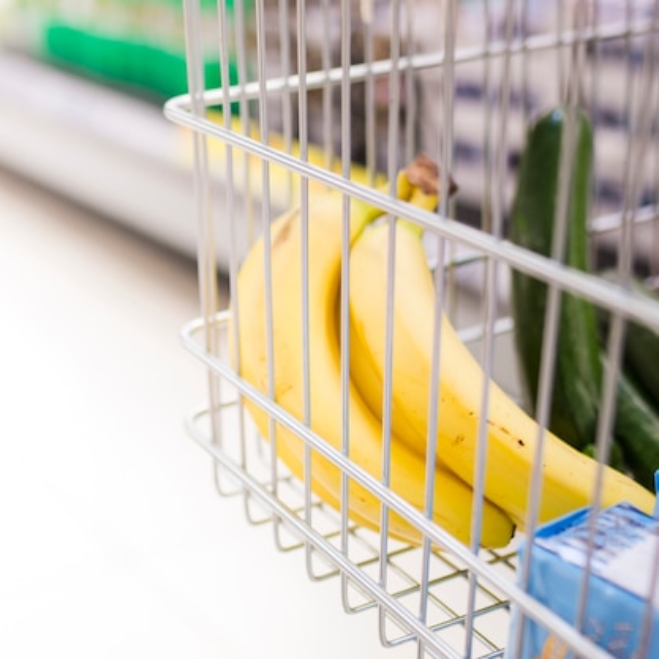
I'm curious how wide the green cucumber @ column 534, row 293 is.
4.0cm

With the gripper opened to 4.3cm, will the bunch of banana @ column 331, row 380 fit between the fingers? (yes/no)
no

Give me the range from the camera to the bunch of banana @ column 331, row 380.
92.5cm

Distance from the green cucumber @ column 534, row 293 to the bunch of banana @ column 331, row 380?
12.8cm

